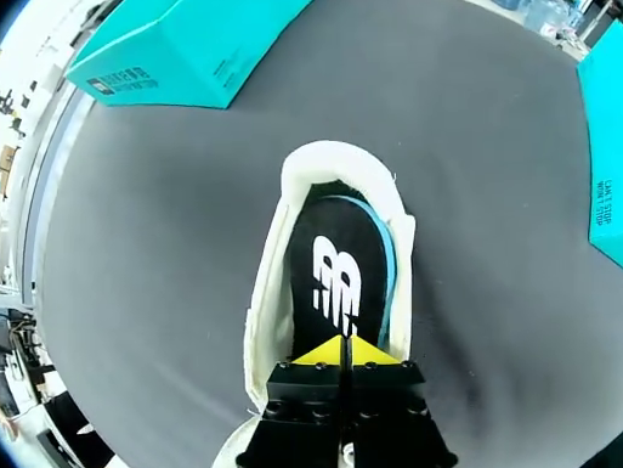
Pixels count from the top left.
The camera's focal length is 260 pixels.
camera range to pixel column 483, row 117 ... 187 mm.
camera range to the insole near column 335, row 278 ... 120 mm.
camera range to pixel column 215, row 333 ... 215 mm.
